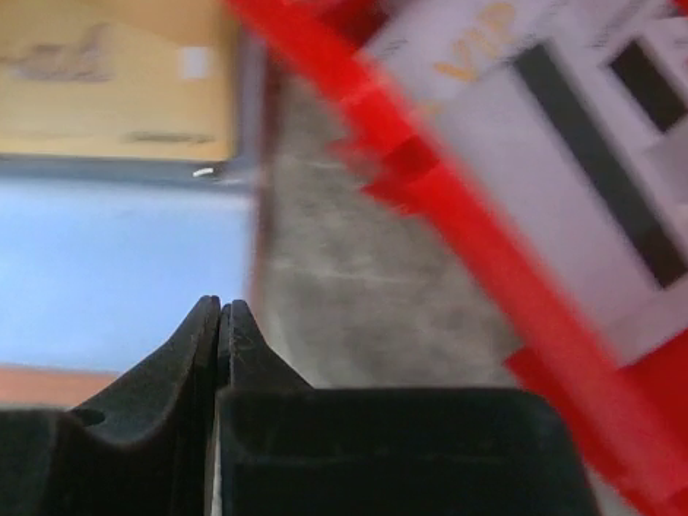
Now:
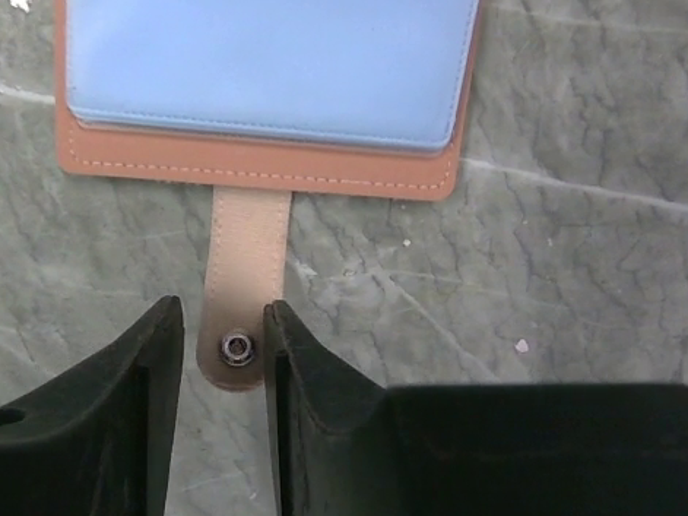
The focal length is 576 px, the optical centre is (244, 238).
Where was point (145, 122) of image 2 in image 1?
[2, 361]
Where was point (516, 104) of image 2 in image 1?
[298, 335]
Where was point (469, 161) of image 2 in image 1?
hidden
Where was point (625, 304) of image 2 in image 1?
hidden
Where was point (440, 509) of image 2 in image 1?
on the gripper
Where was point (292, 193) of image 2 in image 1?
hidden
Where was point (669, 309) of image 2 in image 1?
hidden
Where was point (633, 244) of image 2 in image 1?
hidden
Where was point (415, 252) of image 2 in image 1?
hidden
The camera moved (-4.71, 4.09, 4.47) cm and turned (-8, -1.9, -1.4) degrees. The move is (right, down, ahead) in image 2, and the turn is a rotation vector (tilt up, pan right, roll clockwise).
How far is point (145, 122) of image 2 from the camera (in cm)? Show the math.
Match in image 1: (2, 361)
Lens distortion: small
With the camera's turn undone = (2, 361) rotated by (8, 1.9, 1.4) degrees = (27, 272)
Parallax in y = 272 - 122 = 150 px
Pixels from centre = 272 - 238 = 34 px
Depth = (focal length * move down - pixels from centre * move ahead) / parallax = (576 * 4.09 - 34 * 4.47) / 150 = (2355.84 - 151.98) / 150 = 2203.86 / 150 = 14.7 cm
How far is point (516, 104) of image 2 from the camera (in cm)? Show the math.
Match in image 1: (298, 335)
Lens distortion: small
With the camera's turn undone = (298, 335) rotated by (8, 1.9, 1.4) degrees = (315, 255)
Parallax in x = 315 - 516 = -201 px
Pixels from centre = 315 - 244 = 71 px
Depth = (focal length * move right - pixels from centre * move ahead) / parallax = (576 * (-4.71) - 71 * 4.47) / (-201) = (-2712.96 - 317.37) / (-201) = -3030.33 / (-201) = 15.1 cm
